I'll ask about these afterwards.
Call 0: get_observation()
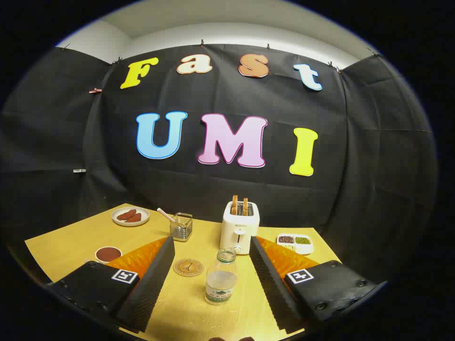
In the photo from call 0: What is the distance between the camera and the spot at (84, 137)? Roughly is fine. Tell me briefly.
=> The spot at (84, 137) sits 30 in from the camera.
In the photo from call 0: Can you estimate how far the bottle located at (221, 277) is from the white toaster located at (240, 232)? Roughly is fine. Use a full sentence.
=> The white toaster located at (240, 232) and the bottle located at (221, 277) sit about 10 in from each other.
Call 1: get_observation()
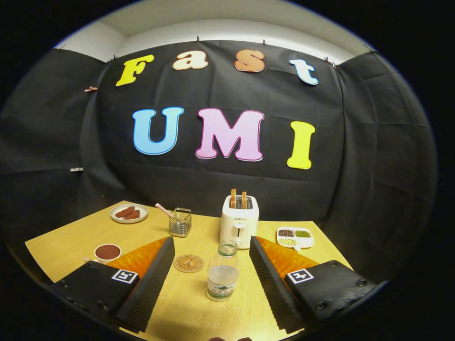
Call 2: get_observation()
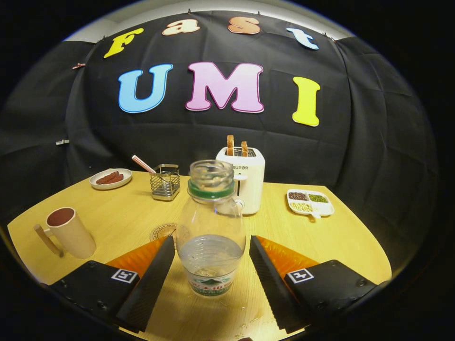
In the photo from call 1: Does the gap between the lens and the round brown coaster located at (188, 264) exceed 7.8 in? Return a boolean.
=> True
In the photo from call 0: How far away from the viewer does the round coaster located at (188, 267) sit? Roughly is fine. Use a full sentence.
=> The round coaster located at (188, 267) lies at roughly 15 in from the camera.
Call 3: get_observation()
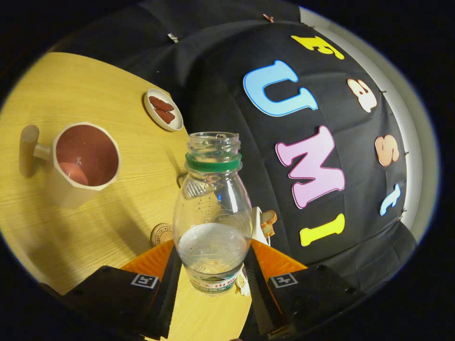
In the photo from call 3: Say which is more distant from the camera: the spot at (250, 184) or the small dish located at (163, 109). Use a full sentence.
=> Of the spot at (250, 184) and the small dish located at (163, 109), the one farther from the camera is the spot at (250, 184).
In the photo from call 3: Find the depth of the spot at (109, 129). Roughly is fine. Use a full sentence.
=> The spot at (109, 129) has a depth from the camera of 11 in.
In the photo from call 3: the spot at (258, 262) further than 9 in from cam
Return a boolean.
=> False
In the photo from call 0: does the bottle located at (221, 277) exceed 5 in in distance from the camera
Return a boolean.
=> True
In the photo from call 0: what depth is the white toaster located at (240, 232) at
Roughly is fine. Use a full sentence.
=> The white toaster located at (240, 232) lies at roughly 18 in from the camera.
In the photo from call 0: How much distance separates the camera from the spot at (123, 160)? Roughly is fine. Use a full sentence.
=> The distance between the lens and the spot at (123, 160) is 33 in.
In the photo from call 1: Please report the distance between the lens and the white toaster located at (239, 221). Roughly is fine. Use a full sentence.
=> Looking through the camera, the white toaster located at (239, 221) is about 18 in away.
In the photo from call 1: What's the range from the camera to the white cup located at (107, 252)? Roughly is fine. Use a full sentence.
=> The camera depth at the white cup located at (107, 252) is 10 in.
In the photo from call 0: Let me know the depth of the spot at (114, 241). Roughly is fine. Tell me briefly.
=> The spot at (114, 241) sits 16 in from the camera.
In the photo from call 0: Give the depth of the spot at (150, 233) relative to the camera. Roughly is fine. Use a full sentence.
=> The distance from the camera to the spot at (150, 233) is 21 in.
